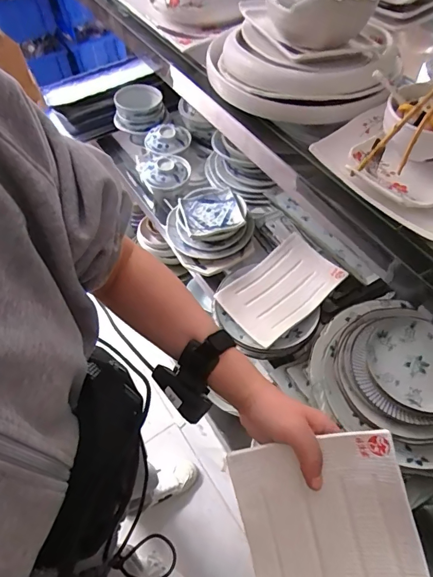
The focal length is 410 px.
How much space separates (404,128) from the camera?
51.5 cm

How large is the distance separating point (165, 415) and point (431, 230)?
108.8cm

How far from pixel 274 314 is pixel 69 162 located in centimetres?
53.7

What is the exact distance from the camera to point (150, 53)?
86.3cm

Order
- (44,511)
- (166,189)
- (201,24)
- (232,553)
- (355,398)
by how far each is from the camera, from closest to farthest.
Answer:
(44,511)
(355,398)
(201,24)
(166,189)
(232,553)

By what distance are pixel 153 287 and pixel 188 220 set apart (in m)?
0.523

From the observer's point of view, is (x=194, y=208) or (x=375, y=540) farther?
(x=194, y=208)

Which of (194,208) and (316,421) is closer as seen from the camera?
(316,421)

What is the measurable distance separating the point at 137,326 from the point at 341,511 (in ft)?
0.850

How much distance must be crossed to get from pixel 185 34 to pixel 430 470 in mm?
898

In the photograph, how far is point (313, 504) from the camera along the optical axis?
1.201ft

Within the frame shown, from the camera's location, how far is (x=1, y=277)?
23.8 cm

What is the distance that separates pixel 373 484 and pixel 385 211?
324mm

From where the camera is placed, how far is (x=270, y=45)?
2.185 feet

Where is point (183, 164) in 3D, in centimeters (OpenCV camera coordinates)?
(-8.5, -32.0, 106.0)

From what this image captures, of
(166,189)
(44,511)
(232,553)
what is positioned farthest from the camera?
(232,553)

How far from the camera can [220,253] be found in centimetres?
92.1

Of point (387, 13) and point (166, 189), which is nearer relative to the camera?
point (387, 13)

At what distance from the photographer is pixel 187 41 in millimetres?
811

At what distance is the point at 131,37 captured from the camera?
0.894 m

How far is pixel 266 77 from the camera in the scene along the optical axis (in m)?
0.612

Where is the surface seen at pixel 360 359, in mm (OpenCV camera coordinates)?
(217, 107, 617)

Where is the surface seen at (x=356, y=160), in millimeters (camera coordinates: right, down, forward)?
(191, -176, 560)
